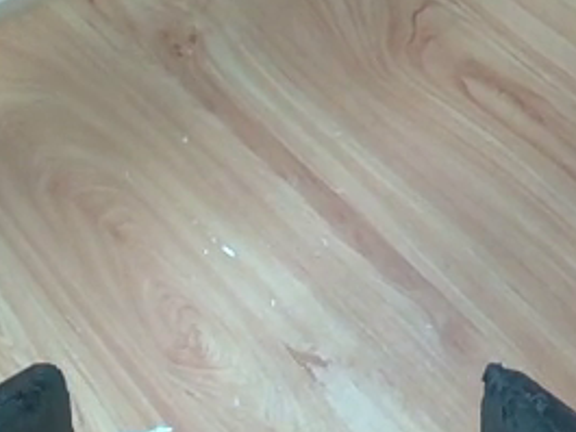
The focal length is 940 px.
If you stretched a string from the point at column 161, row 220 straight to the point at column 214, row 170, how long would it be?
A: 26.3 cm B: 14.1 cm C: 7.5 cm D: 4.0 cm
D: 4.0 cm
Do you think the point at column 229, row 420 or the point at column 85, row 27 is closer to the camera?
A: the point at column 85, row 27 B: the point at column 229, row 420
B: the point at column 229, row 420
what is distance of the point at column 372, row 428 to the camera
A: 24.5 cm B: 44.2 cm C: 79.7 cm
B: 44.2 cm
The point at column 170, row 305 is how far from the camera?
A: 50.0 cm B: 32.1 cm C: 78.2 cm D: 20.5 cm
A: 50.0 cm
how far is the point at column 372, row 428 from the point at column 359, row 246 in real life
A: 4.0 cm B: 9.0 cm C: 2.7 cm D: 6.0 cm
B: 9.0 cm
What's the range from the camera to the point at column 161, row 220?
A: 105.5 cm B: 51.4 cm
B: 51.4 cm
